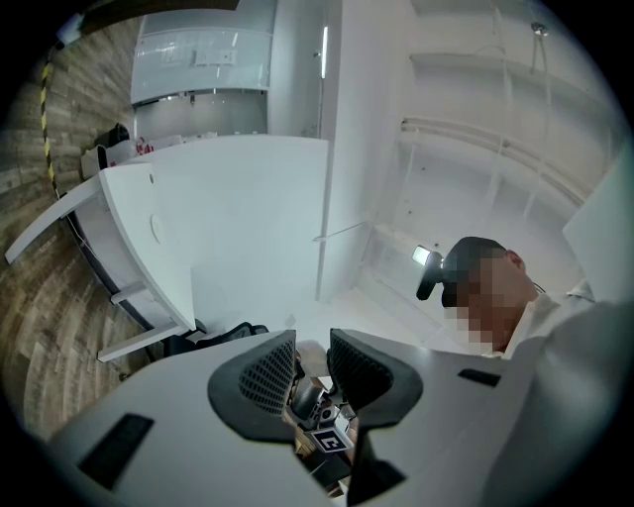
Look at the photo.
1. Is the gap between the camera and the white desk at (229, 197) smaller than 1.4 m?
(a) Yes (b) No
(a)
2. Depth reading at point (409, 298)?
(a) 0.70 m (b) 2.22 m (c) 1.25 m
(b)
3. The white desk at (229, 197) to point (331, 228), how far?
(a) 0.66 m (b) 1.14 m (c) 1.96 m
(b)
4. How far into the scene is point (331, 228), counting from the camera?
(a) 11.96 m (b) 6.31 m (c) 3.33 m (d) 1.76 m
(d)
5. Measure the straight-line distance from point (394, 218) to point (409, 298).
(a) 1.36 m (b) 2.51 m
(a)
